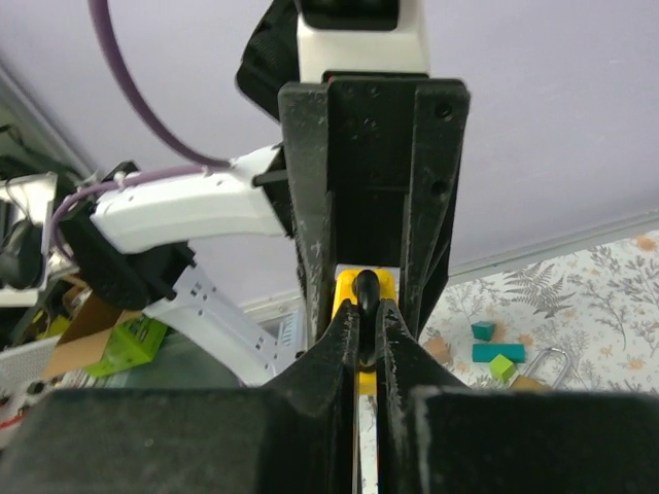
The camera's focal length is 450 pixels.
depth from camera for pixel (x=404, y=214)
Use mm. 222
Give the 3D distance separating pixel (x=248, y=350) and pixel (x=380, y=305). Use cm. 43.4
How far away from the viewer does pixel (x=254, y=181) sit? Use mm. 338
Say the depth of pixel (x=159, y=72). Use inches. 25.9
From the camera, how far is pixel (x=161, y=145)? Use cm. 72.8
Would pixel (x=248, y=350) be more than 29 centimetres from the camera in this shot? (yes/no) yes
